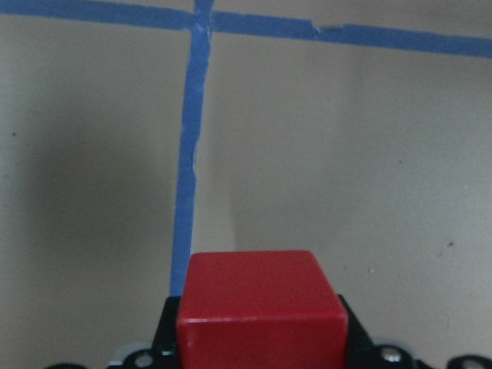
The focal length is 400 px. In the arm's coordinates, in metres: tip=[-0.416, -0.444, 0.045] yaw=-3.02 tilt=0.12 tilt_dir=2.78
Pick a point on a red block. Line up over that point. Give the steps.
Red block: at (263, 315)
Spot straight below the gripper: (253, 317)
Gap right in the image ≈ -0.003 m
Gap up in the image ≈ 0.019 m
Image right, in the arm's axes = (cos(yaw), sin(yaw)) = (cos(-3.02), sin(-3.02)) = (-0.993, -0.121)
Image up, in the arm's axes = (-sin(yaw), cos(yaw)) = (0.121, -0.993)
Move = gap right × image right + gap up × image up = -0.003 × (-0.993, -0.121) + 0.019 × (0.121, -0.993) = (0.005, -0.019) m
Target = tip + move = (-0.416, -0.444) + (0.005, -0.019) = (-0.411, -0.463) m
Length of the move = √(0.005² + (-0.019)²) = 0.01965 m
Lined up before moving (within 0.02 m)? 0.01965 < 0.02, so yes
